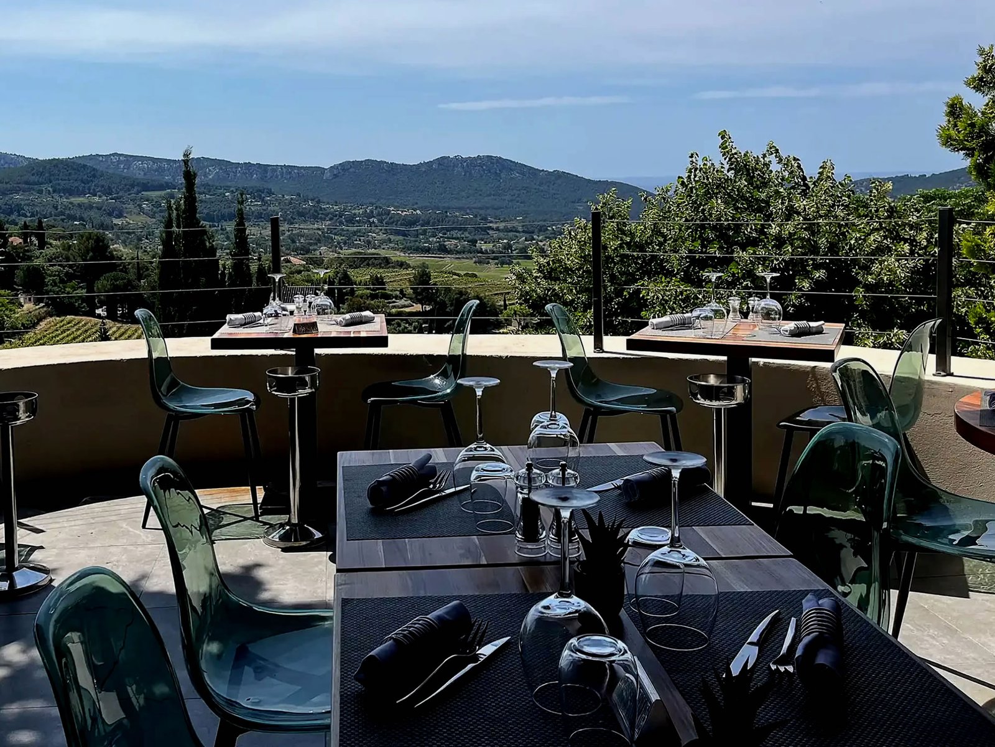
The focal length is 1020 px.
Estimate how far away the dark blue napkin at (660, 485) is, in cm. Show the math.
Opposite edges: (622, 496), (709, 470)
Actual size across the view ≈ 20.8 cm
Size in pixels = √((709 - 622)² + (496 - 470)²) = 91 px
Distance from the camera = focal length × actual size / size in pixels = 1020 × 20.8 / 91 = 233.1 cm
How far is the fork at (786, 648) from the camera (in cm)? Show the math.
Opposite edges: (790, 618), (788, 674)
Actual size across the view ≈ 8.2 cm
Size in pixels = √((790 - 788)² + (674 - 618)²) = 56 px
Distance from the camera = focal length × actual size / size in pixels = 1020 × 8.2 / 56 = 149.4 cm
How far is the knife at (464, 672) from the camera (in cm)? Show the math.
Opposite edges: (414, 707), (510, 637)
Actual size across the view ≈ 17.8 cm
Size in pixels = √((510 - 414)² + (707 - 637)²) = 119 px
Distance from the camera = focal length × actual size / size in pixels = 1020 × 17.8 / 119 = 152.6 cm
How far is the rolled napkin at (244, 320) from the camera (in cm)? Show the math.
Opposite edges: (225, 321), (262, 317)
Actual size across the view ≈ 17.9 cm
Size in pixels = √((262 - 225)² + (321 - 317)²) = 37 px
Distance from the camera = focal length × actual size / size in pixels = 1020 × 17.9 / 37 = 493.5 cm
